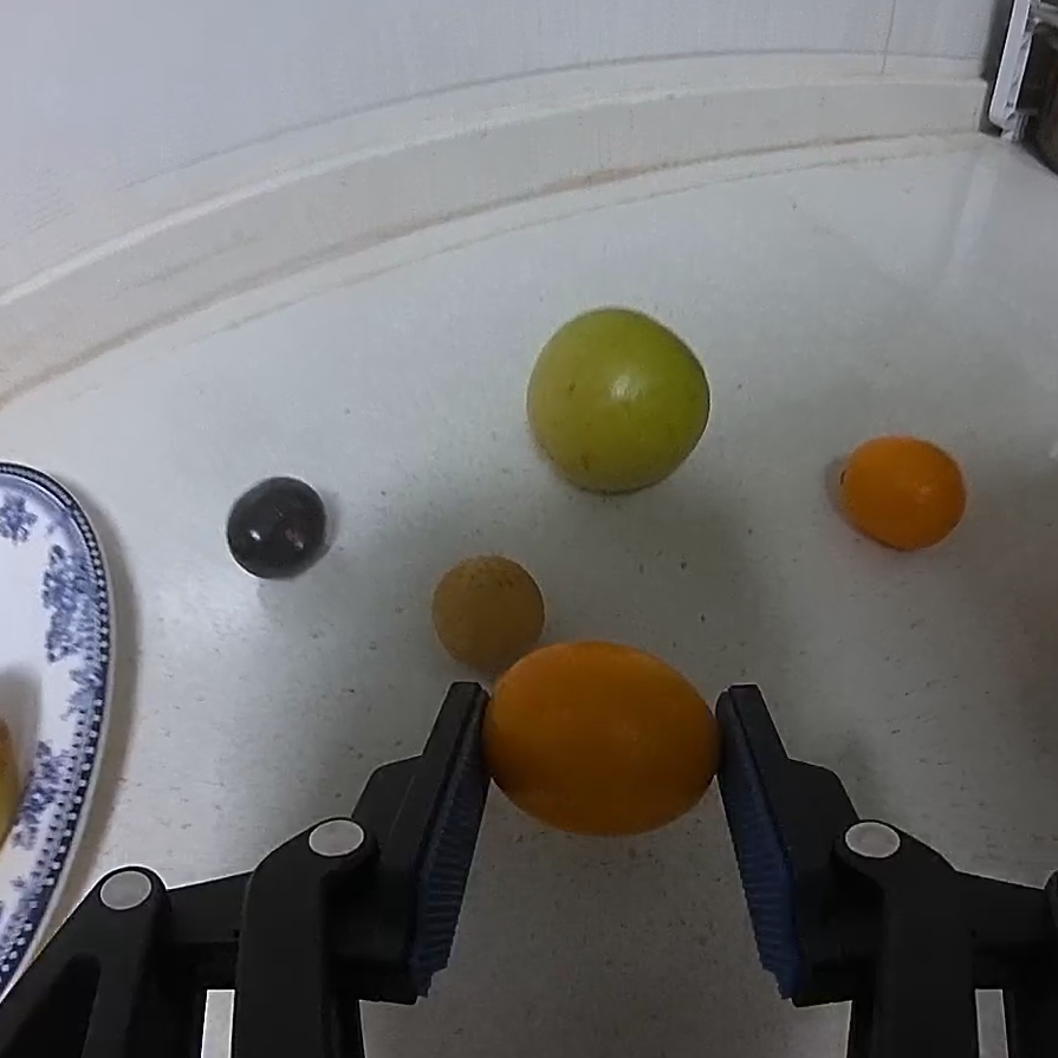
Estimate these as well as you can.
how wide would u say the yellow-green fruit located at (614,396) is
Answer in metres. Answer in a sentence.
The breadth of the yellow-green fruit located at (614,396) is about 0.048 metres.
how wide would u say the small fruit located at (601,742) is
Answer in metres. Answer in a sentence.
The breadth of the small fruit located at (601,742) is about 0.036 metres.
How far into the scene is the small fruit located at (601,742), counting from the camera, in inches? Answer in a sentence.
The range from the camera to the small fruit located at (601,742) is 4.0 inches.
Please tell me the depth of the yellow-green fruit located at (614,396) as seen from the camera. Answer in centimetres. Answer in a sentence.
From the viewpoint of this photo, the yellow-green fruit located at (614,396) is 18.2 centimetres away.
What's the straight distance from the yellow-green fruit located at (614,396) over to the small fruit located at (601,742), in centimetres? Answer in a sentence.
As the crow flies, the yellow-green fruit located at (614,396) to the small fruit located at (601,742) is 10.2 centimetres.
